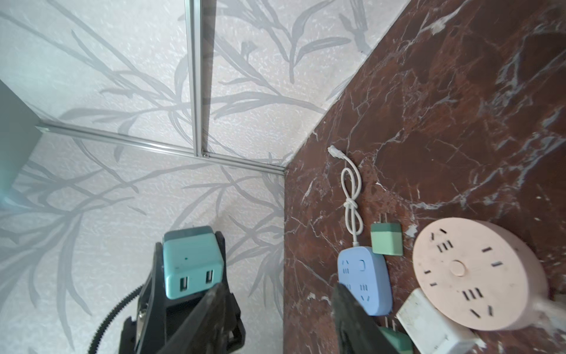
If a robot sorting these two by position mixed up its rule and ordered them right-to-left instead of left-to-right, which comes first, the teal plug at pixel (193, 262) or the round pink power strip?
The round pink power strip
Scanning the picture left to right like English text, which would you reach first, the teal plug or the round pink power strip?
The teal plug
